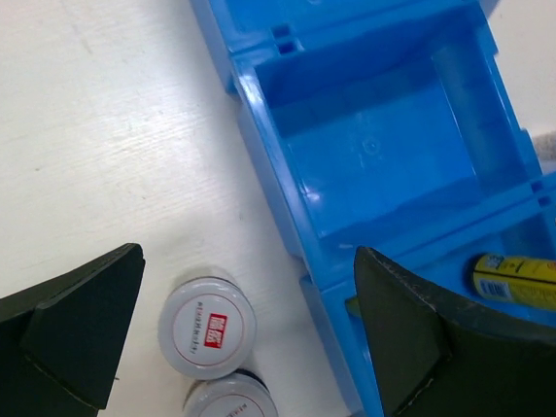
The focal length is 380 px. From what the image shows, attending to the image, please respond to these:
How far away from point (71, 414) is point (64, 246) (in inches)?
9.54

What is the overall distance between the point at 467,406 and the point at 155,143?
0.305 meters

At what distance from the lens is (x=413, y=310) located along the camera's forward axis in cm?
9.1

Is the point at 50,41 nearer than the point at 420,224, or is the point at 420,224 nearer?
the point at 420,224

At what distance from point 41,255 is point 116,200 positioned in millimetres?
74

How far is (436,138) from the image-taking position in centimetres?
37.8

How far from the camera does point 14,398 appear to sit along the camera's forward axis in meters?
0.073

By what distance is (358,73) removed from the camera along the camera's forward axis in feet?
1.116

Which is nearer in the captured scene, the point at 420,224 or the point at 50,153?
the point at 420,224

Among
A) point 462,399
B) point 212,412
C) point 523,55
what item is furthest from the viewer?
point 523,55

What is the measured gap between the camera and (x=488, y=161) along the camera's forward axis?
14.41 inches

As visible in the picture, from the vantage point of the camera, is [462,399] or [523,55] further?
[523,55]

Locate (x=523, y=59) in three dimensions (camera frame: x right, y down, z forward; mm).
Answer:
(255, -155, 407)

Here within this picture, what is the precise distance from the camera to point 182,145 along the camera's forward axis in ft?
1.078

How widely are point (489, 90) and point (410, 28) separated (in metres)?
0.114

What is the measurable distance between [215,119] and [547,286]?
0.293 meters

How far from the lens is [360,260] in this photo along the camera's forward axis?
0.464ft

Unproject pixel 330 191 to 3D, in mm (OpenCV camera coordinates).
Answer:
(47, -15, 352)

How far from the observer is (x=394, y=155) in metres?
0.368

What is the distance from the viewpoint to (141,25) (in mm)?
327

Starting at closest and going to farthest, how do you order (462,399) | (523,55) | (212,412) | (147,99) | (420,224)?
1. (462,399)
2. (212,412)
3. (420,224)
4. (147,99)
5. (523,55)

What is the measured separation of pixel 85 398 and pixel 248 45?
0.202 meters

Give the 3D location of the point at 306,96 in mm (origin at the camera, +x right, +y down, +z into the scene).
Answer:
(26, -101, 347)
